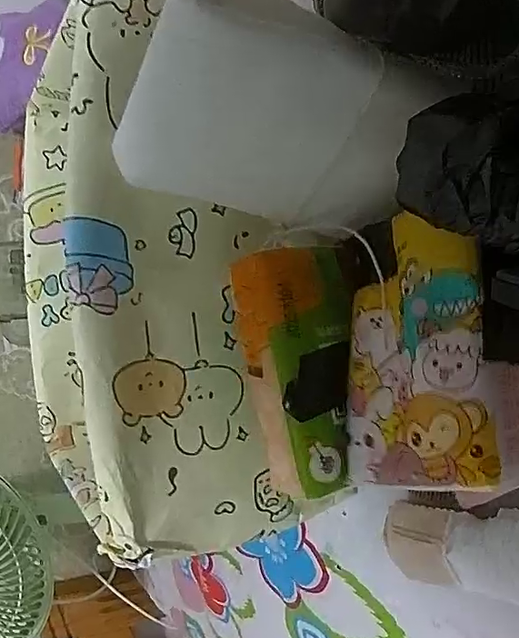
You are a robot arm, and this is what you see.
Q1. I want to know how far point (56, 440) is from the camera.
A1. Depth: 28.8 centimeters.

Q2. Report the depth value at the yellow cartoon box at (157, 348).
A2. Somewhere near 17.1 centimeters.

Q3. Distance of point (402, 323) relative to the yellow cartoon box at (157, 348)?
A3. It comes to 7.6 centimeters.

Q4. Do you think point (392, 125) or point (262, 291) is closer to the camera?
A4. Point (392, 125) sits closer.

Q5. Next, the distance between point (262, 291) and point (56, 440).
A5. ~19.2 centimeters

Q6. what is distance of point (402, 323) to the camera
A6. Around 13.6 centimeters.

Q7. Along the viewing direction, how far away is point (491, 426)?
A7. Looks like 11.4 centimeters.

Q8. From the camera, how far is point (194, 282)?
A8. About 17.7 centimeters.

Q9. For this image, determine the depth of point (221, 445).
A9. Point (221, 445) sits about 18.0 centimeters away.

